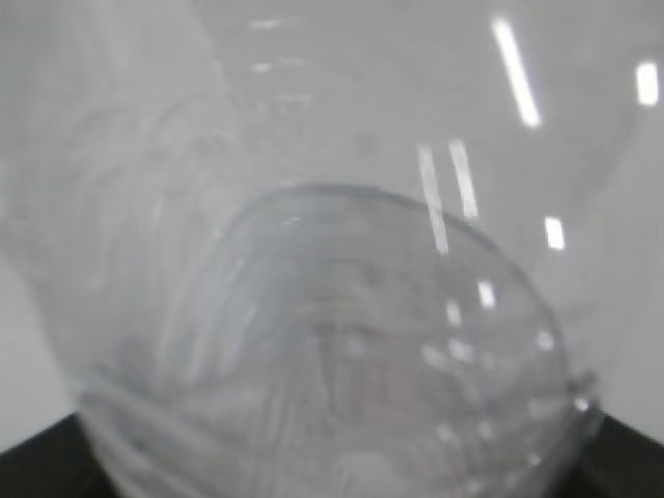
Please report the distance between the lens and the spot at pixel (x=12, y=315). Reply in plain English. -> Its depth is about 13.2 in.
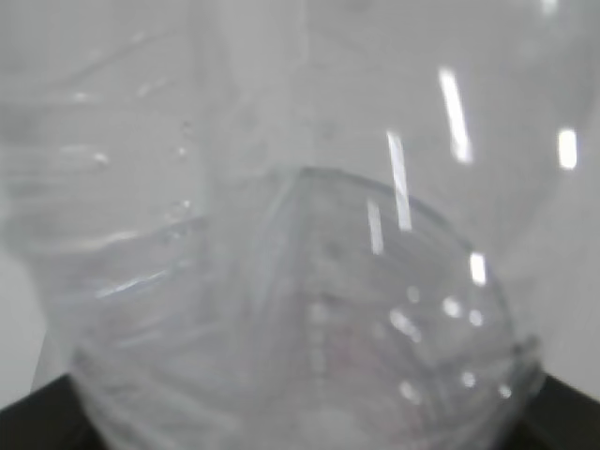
Please report the distance between the lens and the spot at pixel (x=537, y=197). Reply in plain English. -> Its depth is about 16.4 in.
